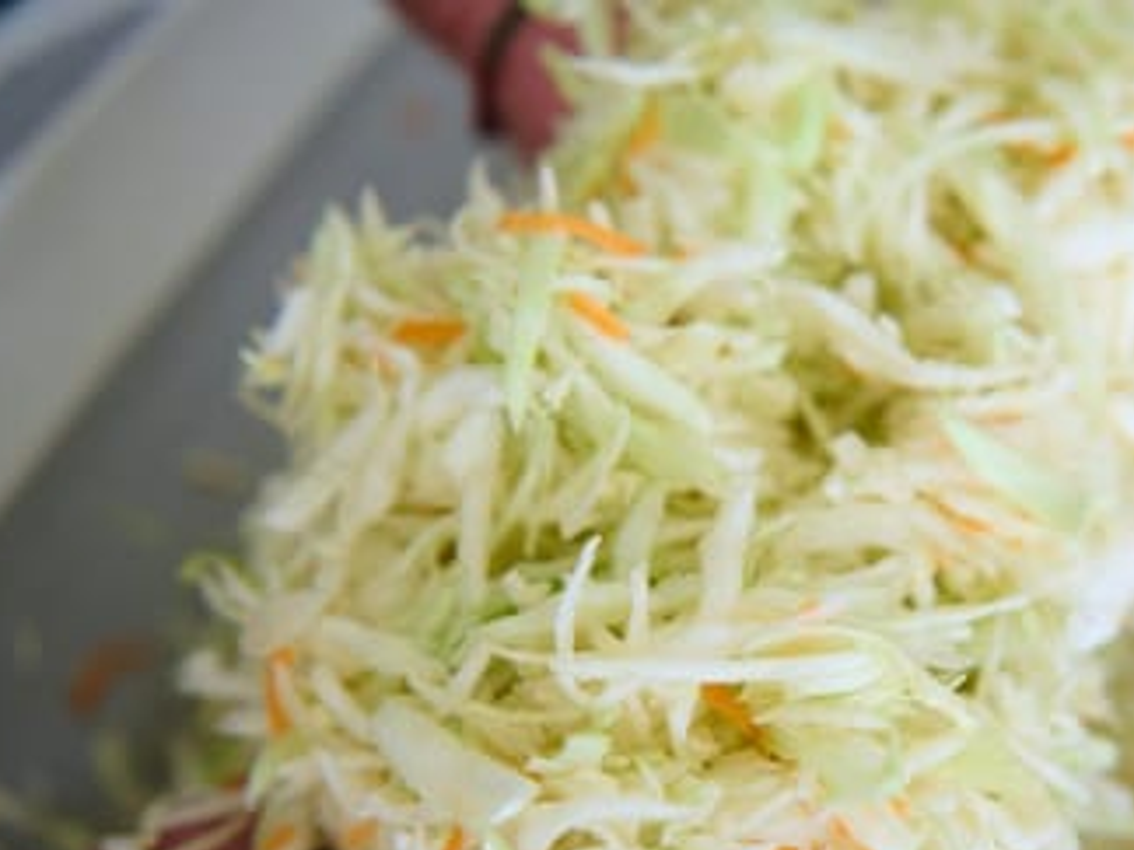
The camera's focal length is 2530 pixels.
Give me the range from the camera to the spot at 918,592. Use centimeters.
roughly 41.1 cm

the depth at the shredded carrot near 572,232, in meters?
roughly 0.423 m

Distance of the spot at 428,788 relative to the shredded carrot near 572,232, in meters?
roughly 0.100 m

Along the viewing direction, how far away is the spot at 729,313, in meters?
roughly 0.431 m

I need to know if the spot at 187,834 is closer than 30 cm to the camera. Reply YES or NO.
NO

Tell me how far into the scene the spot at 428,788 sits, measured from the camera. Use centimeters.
roughly 38.4 cm

